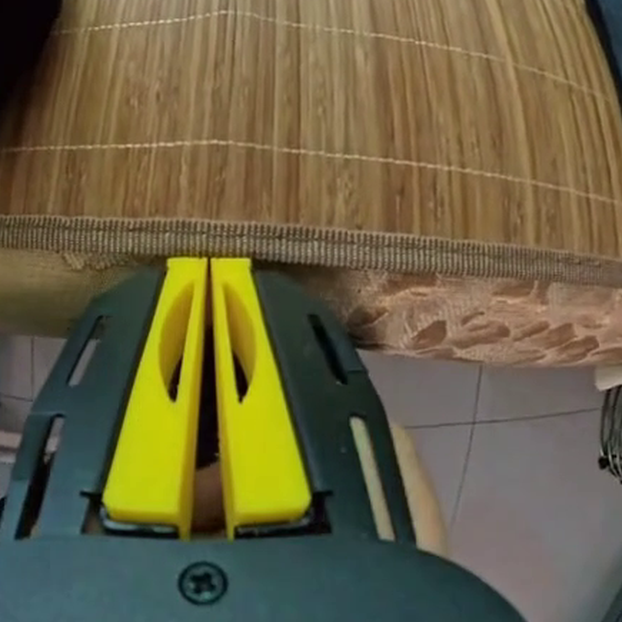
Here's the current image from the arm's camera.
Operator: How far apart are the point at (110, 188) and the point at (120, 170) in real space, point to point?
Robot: 1.0 cm.
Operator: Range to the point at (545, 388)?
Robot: 97.0 cm.
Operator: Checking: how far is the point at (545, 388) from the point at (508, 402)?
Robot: 12.2 cm.
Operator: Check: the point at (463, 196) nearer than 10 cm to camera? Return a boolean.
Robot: False
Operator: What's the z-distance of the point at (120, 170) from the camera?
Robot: 17.3 cm.
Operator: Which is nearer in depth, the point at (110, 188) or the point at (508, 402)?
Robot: The point at (110, 188).
